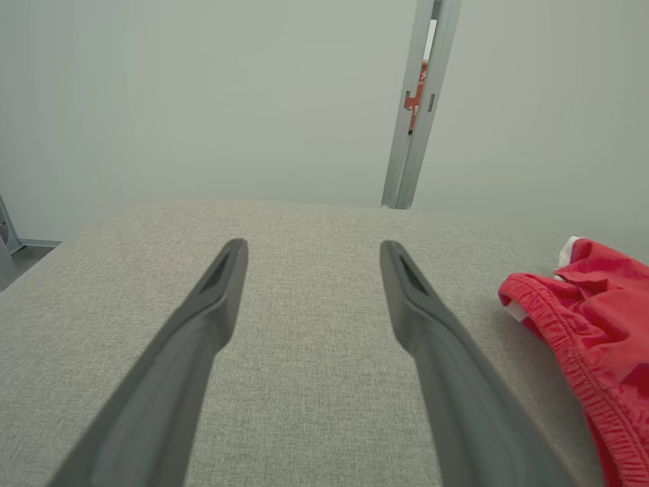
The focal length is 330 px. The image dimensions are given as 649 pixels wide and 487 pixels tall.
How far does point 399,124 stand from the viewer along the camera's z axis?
71.4cm

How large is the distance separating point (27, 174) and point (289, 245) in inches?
31.01

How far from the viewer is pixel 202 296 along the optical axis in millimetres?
79

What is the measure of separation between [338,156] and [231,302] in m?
0.69

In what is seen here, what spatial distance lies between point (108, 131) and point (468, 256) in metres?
0.76

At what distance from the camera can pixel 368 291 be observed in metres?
0.31

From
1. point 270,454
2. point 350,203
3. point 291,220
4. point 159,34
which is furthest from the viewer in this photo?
point 350,203

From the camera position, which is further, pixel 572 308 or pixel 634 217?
pixel 634 217

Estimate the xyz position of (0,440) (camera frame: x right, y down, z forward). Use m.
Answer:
(-0.191, 0.117, 0.175)

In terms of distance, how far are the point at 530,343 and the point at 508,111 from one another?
60.7cm

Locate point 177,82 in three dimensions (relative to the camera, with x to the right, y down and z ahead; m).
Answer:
(-0.303, -0.335, 0.646)

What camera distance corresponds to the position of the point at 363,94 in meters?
0.68

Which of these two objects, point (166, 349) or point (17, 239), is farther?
point (17, 239)

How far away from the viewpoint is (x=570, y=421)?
22.2 cm

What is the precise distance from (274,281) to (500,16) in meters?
0.68

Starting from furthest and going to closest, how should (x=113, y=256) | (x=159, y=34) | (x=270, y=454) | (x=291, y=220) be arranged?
(x=159, y=34)
(x=291, y=220)
(x=113, y=256)
(x=270, y=454)

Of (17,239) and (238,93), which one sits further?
(17,239)

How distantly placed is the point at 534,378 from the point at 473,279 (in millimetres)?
111

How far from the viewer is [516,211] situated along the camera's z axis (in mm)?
822

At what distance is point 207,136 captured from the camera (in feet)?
2.32

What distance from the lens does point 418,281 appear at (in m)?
0.09

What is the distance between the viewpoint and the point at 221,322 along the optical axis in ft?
0.26

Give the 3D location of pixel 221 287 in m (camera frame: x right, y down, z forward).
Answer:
(-0.026, 0.011, 0.082)
